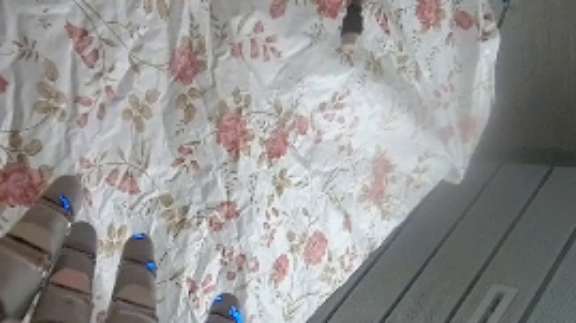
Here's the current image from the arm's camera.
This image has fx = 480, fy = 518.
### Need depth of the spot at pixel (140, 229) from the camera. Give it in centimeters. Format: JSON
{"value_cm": 67.0}

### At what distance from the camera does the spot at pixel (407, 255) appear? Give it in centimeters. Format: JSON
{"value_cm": 209.0}

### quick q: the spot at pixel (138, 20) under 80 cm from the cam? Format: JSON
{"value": true}

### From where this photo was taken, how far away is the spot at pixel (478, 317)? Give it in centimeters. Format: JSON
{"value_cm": 176.1}

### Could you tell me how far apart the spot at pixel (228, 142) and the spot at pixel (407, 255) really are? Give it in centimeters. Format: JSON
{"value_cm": 151.6}

